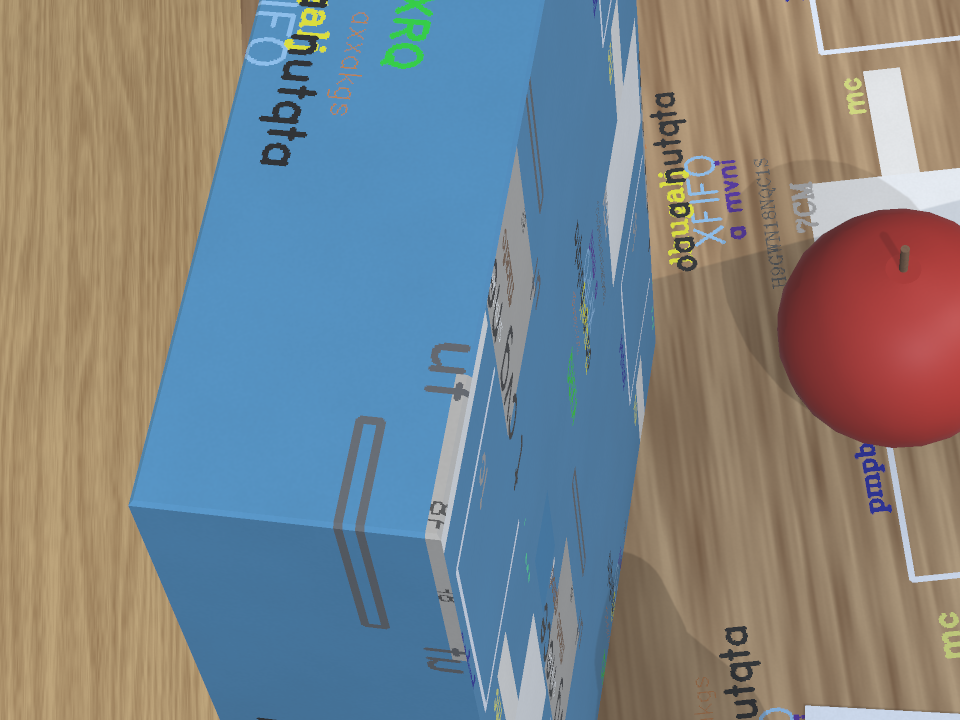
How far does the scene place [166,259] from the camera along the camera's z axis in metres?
1.648

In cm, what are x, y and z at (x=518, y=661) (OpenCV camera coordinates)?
(0.8, 6.5, 57.2)

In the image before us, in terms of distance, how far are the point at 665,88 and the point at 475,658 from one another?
384mm

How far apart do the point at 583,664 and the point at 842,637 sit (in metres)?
0.095

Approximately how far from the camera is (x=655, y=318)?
0.817 metres

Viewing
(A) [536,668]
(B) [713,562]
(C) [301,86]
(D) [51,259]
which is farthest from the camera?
(D) [51,259]

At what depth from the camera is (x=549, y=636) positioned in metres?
0.621

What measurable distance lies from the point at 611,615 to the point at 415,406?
0.990 ft

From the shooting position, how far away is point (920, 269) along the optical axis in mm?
743

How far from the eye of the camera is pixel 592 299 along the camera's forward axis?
640mm

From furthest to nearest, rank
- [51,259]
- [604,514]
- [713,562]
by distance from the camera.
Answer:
[51,259] → [713,562] → [604,514]

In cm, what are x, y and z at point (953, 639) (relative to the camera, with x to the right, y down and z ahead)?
(13.4, 7.9, 75.4)

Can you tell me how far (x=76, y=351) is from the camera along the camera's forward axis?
63.76 inches

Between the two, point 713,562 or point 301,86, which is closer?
point 301,86

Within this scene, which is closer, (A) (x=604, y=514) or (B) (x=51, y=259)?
(A) (x=604, y=514)

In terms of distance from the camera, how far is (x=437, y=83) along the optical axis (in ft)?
1.659

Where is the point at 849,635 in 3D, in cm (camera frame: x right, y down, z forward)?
(10.5, 7.8, 75.7)

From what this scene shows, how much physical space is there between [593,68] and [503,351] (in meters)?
0.114

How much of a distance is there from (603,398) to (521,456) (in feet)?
0.466

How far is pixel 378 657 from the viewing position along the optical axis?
1.657 ft

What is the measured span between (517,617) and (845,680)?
0.699ft

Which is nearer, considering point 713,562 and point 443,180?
point 443,180

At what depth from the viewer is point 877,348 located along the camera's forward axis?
73.9 centimetres
